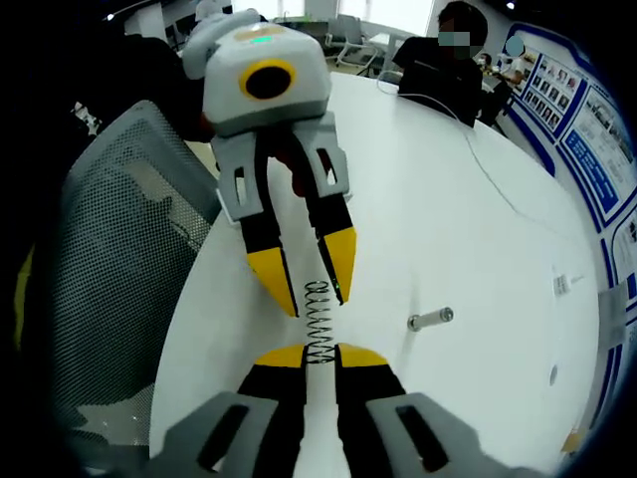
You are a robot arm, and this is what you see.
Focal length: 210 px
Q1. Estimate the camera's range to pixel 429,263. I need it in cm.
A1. Roughly 21.3cm from the viewpoint.

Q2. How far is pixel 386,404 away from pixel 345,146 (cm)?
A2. 31.1cm or so.

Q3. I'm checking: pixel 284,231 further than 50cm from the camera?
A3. no

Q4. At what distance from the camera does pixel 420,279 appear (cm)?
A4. I'd estimate 20.4cm.

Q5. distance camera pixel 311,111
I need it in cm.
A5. Depth: 11.1cm.

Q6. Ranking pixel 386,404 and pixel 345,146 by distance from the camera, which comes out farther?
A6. It's pixel 345,146.

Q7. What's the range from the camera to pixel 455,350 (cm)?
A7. Roughly 17.0cm from the viewpoint.

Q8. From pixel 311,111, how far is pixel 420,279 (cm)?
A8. Roughly 18.8cm in a straight line.

